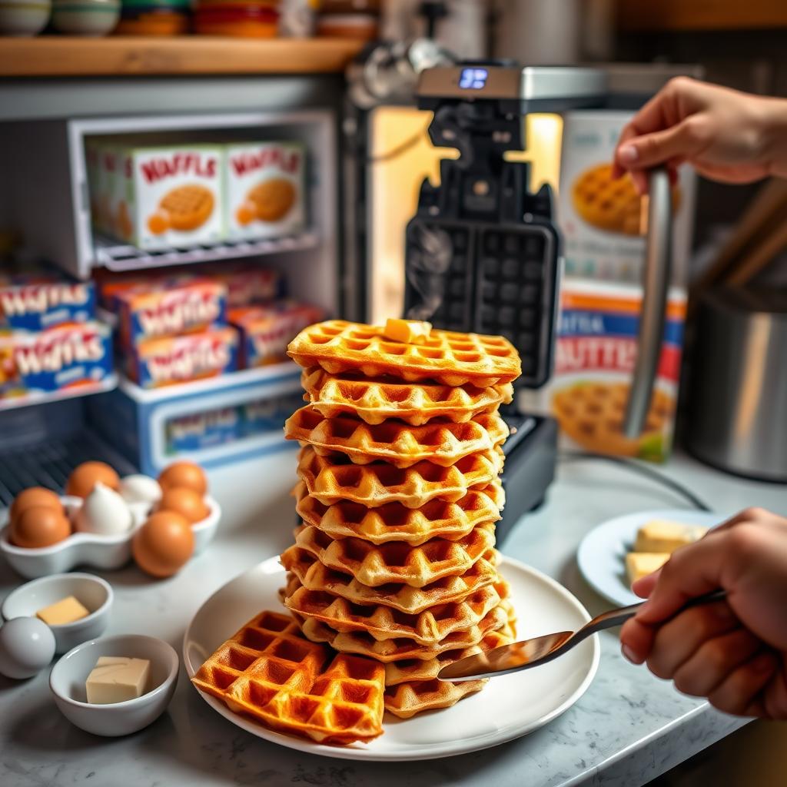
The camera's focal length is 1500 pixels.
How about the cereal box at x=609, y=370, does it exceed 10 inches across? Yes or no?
no
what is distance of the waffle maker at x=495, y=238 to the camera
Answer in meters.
1.219 meters.
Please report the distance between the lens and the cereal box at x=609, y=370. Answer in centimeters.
Looks like 138.5 centimeters.
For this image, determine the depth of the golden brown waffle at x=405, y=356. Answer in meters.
It's roughly 0.947 meters from the lens.
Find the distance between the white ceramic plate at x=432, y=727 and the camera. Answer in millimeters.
I'd say 950 millimeters.
